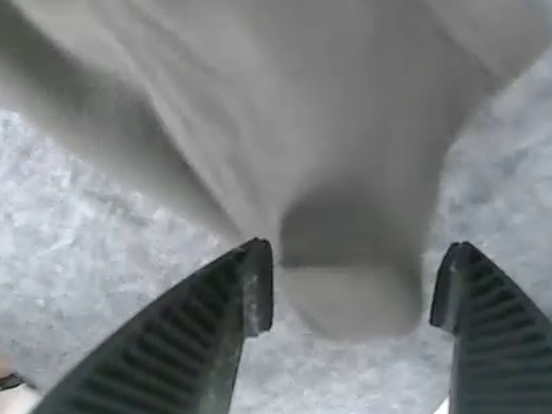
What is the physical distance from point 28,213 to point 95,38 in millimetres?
79

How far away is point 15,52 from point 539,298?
164 mm

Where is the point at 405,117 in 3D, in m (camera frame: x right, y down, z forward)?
(0.032, -0.022, 0.144)

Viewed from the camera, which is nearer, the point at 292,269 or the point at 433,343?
the point at 292,269

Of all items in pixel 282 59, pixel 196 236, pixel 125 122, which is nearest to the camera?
pixel 282 59

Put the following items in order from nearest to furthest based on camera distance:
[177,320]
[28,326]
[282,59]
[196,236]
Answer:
[177,320]
[282,59]
[196,236]
[28,326]

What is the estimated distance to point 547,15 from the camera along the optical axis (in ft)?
0.446

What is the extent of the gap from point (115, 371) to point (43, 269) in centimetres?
13.9

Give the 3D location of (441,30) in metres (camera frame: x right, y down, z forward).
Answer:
(0.037, -0.040, 0.133)

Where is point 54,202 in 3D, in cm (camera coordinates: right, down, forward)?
(-7.1, -0.2, 20.1)

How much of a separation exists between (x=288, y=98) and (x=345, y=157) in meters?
0.021

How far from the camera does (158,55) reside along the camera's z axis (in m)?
0.148

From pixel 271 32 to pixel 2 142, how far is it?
3.98 inches

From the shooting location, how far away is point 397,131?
14.6cm

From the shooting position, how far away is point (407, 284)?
0.174 m

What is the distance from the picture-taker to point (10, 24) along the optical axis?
0.500ft

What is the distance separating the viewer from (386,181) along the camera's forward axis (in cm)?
15.4

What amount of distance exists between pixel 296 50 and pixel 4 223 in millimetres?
127

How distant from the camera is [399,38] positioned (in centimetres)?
13.3

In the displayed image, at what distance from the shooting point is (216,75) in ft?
0.483

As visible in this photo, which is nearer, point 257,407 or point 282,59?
point 282,59

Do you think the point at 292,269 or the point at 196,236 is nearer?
the point at 292,269

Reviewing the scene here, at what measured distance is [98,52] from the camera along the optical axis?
154 mm
